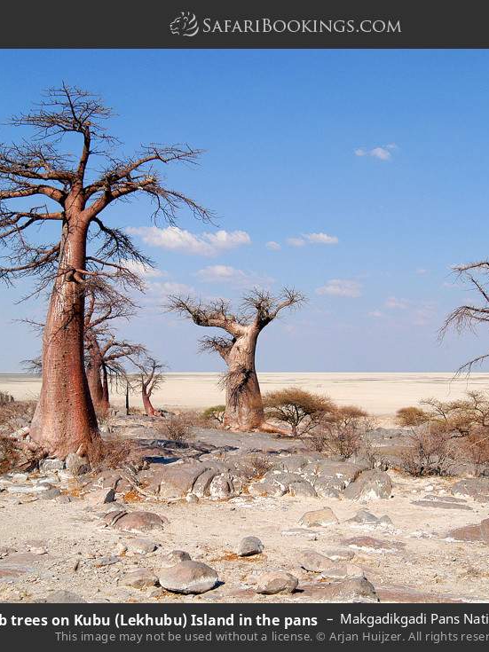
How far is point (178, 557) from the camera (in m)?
5.605
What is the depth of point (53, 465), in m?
9.227
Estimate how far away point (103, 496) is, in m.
8.008
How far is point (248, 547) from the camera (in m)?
5.953
